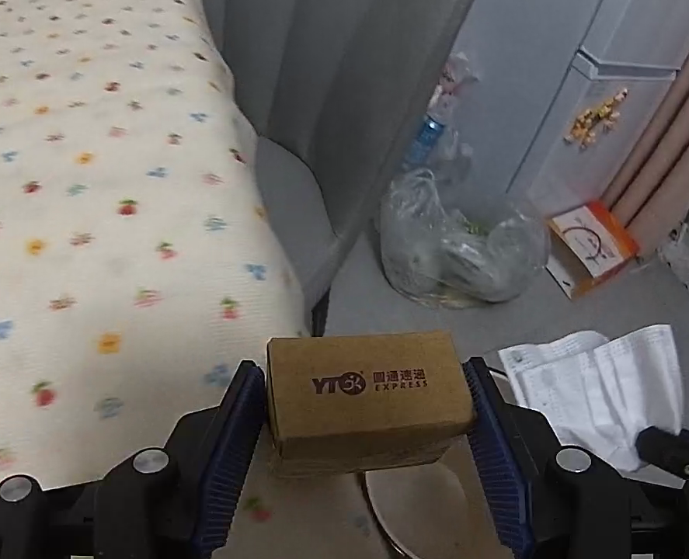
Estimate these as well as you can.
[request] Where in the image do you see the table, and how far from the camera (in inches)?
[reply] (50, 187), 6 inches
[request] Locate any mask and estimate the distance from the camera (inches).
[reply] (593, 381), 9 inches
